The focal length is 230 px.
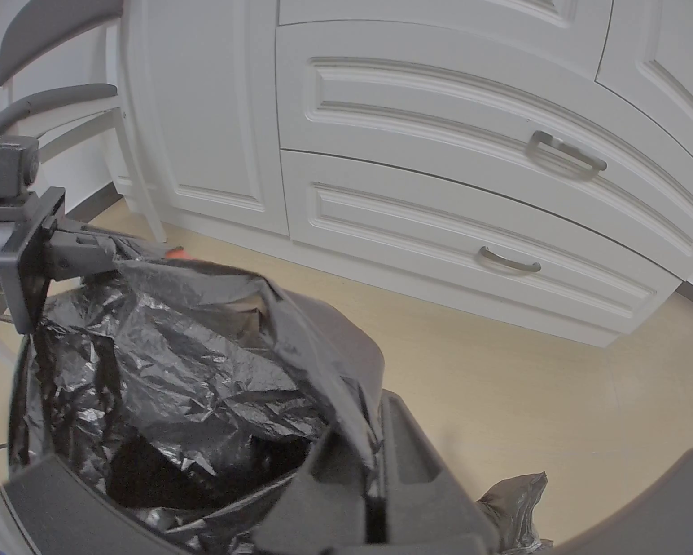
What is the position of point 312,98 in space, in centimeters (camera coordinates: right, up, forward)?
(-5.1, 24.1, 26.7)

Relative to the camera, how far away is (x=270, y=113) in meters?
0.300

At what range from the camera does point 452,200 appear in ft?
0.977

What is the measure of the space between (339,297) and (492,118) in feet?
1.295

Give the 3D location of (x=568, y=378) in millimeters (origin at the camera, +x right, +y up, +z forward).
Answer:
(451, -214, 329)

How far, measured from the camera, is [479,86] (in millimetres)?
187

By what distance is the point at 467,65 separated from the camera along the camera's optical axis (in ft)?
0.579

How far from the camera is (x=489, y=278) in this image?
1.183ft

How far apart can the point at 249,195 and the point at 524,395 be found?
0.642m

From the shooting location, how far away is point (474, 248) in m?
0.334

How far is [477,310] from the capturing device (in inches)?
16.92

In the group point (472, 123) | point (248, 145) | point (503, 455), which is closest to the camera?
point (472, 123)

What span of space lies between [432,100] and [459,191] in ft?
0.410

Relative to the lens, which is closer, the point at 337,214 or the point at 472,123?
the point at 472,123

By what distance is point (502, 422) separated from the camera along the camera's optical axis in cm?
29.5

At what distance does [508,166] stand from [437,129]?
103 mm

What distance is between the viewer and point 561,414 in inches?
11.16

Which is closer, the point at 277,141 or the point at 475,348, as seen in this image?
the point at 277,141

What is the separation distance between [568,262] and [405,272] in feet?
0.951

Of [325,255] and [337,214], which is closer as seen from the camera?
[337,214]

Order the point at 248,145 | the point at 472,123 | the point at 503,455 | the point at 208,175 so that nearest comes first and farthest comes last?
the point at 472,123 → the point at 503,455 → the point at 248,145 → the point at 208,175

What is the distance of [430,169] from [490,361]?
1.156ft

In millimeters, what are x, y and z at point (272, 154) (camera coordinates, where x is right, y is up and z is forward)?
(-125, 200, 351)
